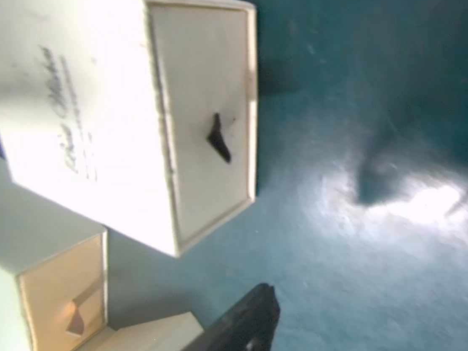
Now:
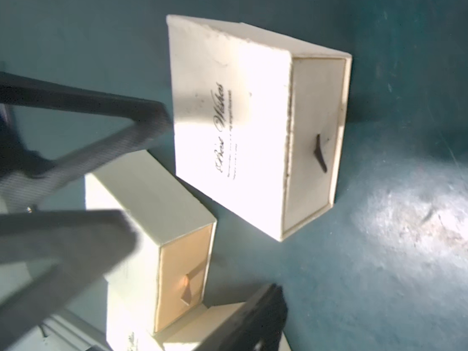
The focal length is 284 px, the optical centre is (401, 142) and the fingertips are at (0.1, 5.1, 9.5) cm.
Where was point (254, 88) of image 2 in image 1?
[98, 51]
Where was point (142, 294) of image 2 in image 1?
[7, 336]
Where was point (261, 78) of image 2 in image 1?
[105, 35]
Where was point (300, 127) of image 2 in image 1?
[181, 105]
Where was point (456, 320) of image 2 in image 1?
[409, 309]
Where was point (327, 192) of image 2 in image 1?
[244, 185]
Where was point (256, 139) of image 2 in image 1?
[118, 125]
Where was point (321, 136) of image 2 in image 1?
[221, 116]
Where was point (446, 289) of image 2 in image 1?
[397, 278]
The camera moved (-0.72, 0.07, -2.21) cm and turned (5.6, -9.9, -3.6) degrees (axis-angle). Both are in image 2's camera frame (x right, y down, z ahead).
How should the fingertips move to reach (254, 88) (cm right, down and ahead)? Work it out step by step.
Same point in image 1: (98, 51)
Lens distortion: small
Without the rotation = (98, 51) rotated by (-5.6, 9.9, 3.6) degrees = (197, 77)
Parallax in x = 197 - 254 = -57 px
Pixels from centre = 197 - 401 = -204 px
Depth = (focal length · move right - pixels from centre · move ahead) / parallax = (284 · (-0.72) - (-204) · (-2.21)) / (-57) = (-204.48 - 450.84) / (-57) = -655.32 / (-57) = 11.5 cm
Right of the camera ≈ -6.0 cm
Down from the camera ≈ -2.0 cm
Offset = (right, down, depth) - fingertips = (-6.0, -2.0, 11.5) - (0.1, 5.1, 9.5) = (-6.1, -7.1, 2.0) cm
Would the fingertips close on that exact spot? no
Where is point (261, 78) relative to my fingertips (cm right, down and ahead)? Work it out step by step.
Same point in image 1: (105, 35)
Lens distortion: small
Without the rotation = (105, 35) rotated by (-5.6, 9.9, 3.6) degrees = (204, 64)
Parallax in x = 204 - 261 = -57 px
Pixels from centre = 204 - 401 = -197 px
Depth = (focal length · move right - pixels from centre · move ahead) / parallax = (284 · (-0.72) - (-197) · (-2.21)) / (-57) = (-204.48 - 435.37) / (-57) = -639.85 / (-57) = 11.2 cm
Right of the camera = (x - centre x) · depth / focal length = (261 - 401) · 11.2 / 284 = -5.5 cm
Down from the camera = (y - centre y) · depth / focal length = (78 - 142) · 11.2 / 284 = -2.5 cm
Offset = (right, down, depth) - fingertips = (-5.5, -2.5, 11.2) - (0.1, 5.1, 9.5) = (-5.6, -7.6, 1.7) cm
Would the fingertips close on that exact spot? no
